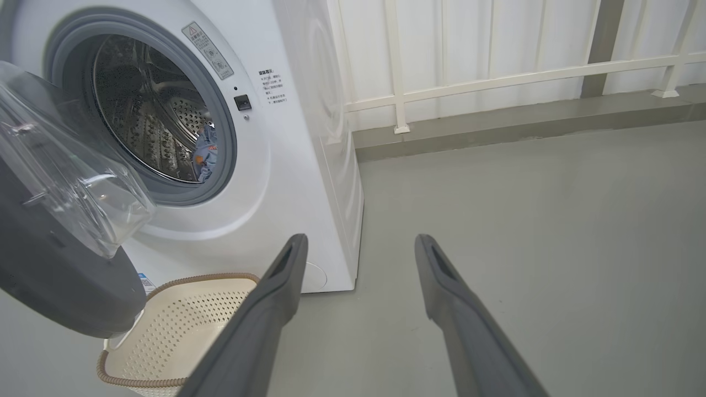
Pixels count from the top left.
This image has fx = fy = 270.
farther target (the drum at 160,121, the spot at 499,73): the spot at 499,73
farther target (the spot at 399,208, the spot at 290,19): the spot at 399,208
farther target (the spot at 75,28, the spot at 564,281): the spot at 564,281
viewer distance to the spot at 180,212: 53.5 cm
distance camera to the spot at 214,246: 55.3 cm
